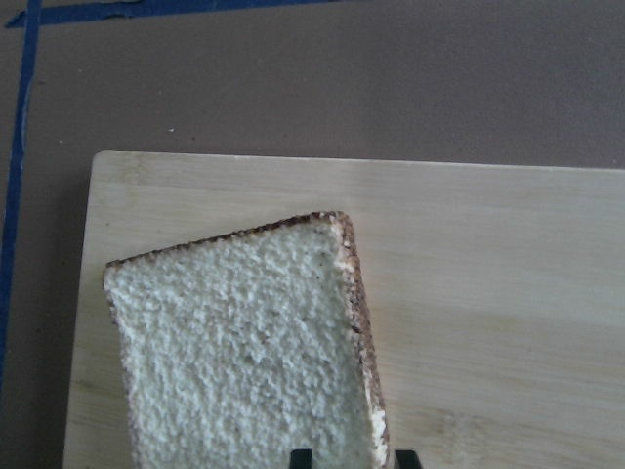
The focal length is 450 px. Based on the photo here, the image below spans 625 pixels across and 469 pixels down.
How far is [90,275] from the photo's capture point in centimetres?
21.3

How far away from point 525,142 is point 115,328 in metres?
0.194

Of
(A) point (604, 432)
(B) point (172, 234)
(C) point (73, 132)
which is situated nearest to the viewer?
(A) point (604, 432)

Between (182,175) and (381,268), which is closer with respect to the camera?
(381,268)

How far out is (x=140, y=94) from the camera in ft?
0.754

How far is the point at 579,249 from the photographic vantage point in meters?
0.160

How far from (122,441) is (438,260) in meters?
0.161

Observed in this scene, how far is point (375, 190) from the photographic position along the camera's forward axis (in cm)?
18.2

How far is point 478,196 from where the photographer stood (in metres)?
0.171

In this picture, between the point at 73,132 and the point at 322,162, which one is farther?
the point at 73,132

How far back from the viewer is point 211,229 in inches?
7.84

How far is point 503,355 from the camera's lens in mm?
164

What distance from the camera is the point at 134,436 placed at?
18.7cm

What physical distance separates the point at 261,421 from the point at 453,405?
7.3cm

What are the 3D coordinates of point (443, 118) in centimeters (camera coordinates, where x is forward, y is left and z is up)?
(18.7, -5.4, 4.7)

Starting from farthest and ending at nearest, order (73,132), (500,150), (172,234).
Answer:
(73,132) → (172,234) → (500,150)

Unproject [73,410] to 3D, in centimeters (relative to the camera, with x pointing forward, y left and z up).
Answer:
(21.1, 11.2, -8.3)

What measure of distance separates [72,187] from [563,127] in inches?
9.14

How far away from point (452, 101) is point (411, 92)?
1.7 cm

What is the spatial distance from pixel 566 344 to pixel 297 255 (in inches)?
3.99

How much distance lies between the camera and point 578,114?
173 millimetres

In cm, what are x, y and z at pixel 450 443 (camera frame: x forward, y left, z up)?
(16.6, -5.0, -7.7)

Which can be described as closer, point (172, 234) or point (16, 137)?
point (172, 234)
